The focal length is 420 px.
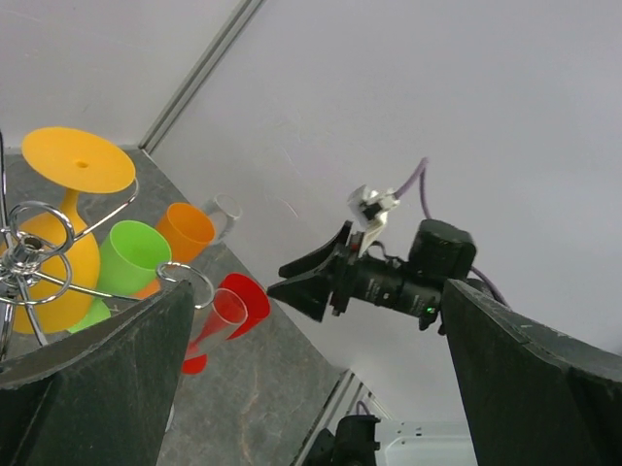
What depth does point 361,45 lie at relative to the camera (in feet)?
2.68

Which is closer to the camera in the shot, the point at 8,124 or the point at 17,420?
the point at 17,420

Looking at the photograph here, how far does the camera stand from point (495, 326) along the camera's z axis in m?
0.10

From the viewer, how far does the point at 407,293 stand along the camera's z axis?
0.49 m

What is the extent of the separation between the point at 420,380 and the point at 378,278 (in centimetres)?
52.8

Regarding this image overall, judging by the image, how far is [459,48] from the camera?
0.75 metres

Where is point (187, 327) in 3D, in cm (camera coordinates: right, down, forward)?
(-4.0, 3.1, 13.8)

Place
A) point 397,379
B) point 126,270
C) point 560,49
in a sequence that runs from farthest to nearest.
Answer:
point 397,379 > point 560,49 > point 126,270

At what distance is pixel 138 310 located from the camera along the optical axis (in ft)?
0.36

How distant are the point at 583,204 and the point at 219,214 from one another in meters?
0.65

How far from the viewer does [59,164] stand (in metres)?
0.30

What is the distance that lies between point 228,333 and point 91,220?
37.6cm

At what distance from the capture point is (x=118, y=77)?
802 mm

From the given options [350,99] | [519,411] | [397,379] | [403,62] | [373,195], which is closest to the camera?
[519,411]

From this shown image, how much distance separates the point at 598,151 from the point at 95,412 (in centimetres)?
84.5

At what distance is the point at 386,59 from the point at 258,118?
0.991ft

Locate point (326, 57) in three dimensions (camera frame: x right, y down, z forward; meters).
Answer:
(0.031, -0.355, 0.848)

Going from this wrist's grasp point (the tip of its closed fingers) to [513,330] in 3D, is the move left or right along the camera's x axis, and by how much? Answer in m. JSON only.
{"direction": "right", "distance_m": 0.043}

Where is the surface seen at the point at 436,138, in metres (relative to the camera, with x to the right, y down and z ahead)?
(0.244, -0.183, 0.803)

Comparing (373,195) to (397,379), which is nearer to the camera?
(373,195)

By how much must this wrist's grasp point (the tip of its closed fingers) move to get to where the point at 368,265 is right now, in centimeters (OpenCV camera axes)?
(6.7, 2.0, 35.6)

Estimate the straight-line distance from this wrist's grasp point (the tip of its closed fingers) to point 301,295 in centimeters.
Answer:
37.3

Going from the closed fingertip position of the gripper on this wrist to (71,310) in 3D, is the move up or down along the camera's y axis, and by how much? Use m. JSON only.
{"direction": "down", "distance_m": 0.049}

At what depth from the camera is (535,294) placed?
0.80 meters

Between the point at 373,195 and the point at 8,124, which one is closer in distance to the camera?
the point at 373,195

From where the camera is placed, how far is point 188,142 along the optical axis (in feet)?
3.31

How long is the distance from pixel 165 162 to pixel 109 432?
3.374 ft
